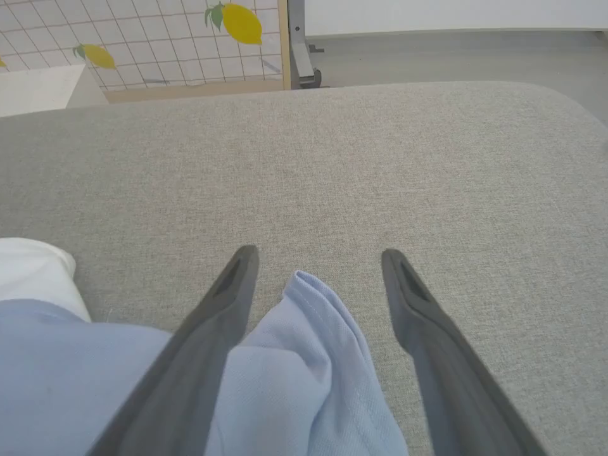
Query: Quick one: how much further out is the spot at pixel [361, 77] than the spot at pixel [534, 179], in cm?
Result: 58 centimeters
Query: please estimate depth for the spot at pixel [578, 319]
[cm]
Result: 19 centimeters
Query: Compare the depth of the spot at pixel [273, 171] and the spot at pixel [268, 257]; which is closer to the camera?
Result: the spot at pixel [268, 257]
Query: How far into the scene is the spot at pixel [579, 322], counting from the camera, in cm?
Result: 18 centimeters
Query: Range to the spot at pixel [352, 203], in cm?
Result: 22 centimeters
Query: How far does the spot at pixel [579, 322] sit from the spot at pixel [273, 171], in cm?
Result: 22 centimeters
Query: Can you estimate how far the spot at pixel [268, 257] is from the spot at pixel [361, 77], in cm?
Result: 77 centimeters
